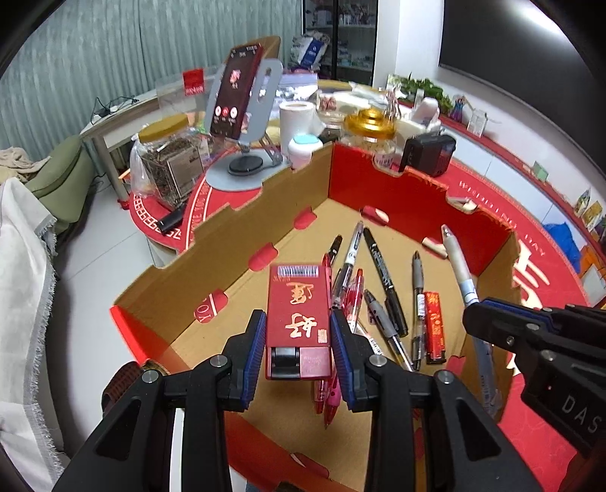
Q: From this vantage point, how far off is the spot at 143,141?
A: 32.0 cm
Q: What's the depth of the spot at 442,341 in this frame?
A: 17.9 cm
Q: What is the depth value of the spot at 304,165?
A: 24.3 cm
